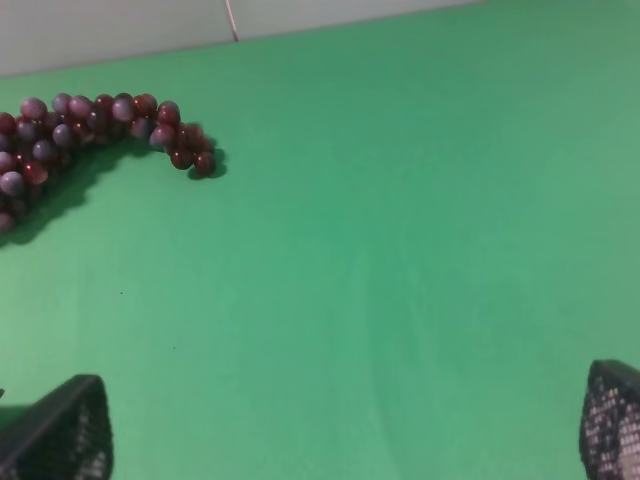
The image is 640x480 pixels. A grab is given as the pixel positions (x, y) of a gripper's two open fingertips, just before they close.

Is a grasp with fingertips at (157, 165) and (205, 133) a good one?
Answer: Yes

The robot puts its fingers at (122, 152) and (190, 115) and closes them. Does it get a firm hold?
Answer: No

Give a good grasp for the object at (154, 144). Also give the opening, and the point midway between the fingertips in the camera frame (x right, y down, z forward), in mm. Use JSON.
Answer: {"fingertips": [[157, 170], [212, 135]], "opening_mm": 58, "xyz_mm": [-118, -77, 528]}

